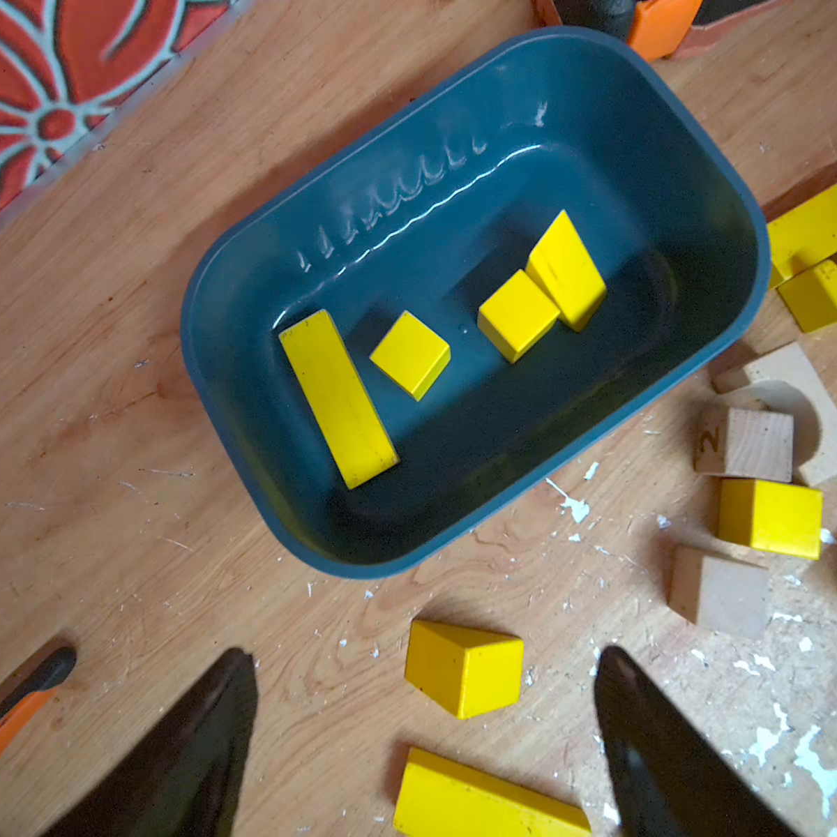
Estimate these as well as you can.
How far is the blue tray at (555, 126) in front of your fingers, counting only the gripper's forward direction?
Around 0.240 meters to go.
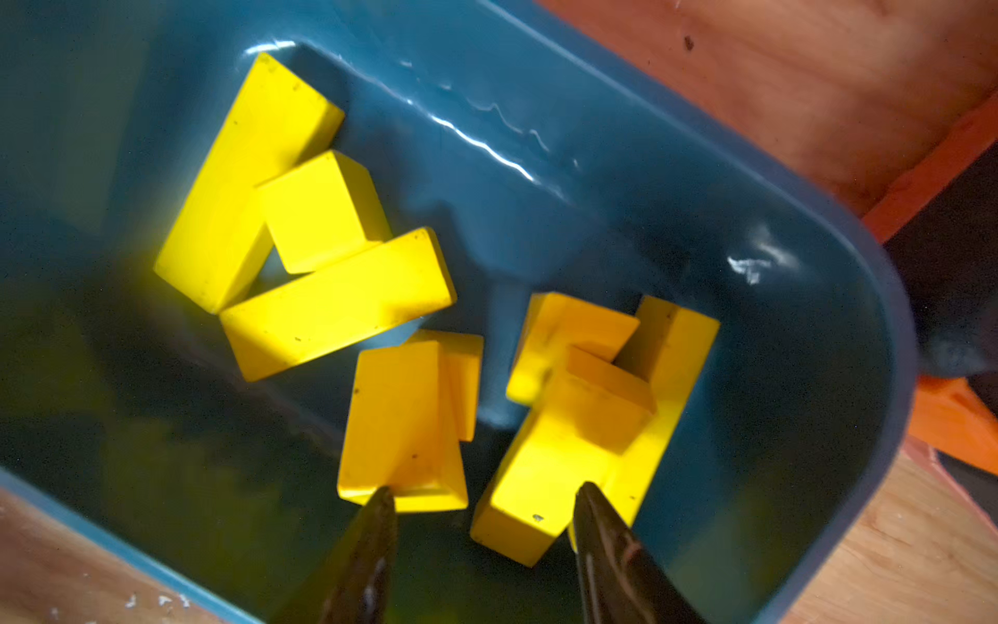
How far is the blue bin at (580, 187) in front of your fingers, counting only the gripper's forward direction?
Around 0.078 meters to go.
